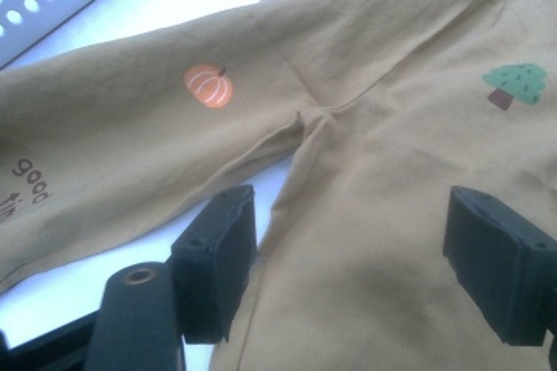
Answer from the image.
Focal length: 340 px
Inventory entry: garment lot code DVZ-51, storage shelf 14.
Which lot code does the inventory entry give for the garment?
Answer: The lot code given for the garment is DVZ-51.
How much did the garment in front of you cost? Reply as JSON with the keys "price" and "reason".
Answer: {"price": null, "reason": "The photo doesn't show what the garment cost."}
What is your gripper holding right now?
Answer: Nothing, its jaws are open.
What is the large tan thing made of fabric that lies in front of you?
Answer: It is a piece of clothing with a long sleeve and small printed pictures.
i wonder if the orange pumpkin at column 208, row 85 is wider than 46 mm
Reply YES or NO.
Answer: NO.
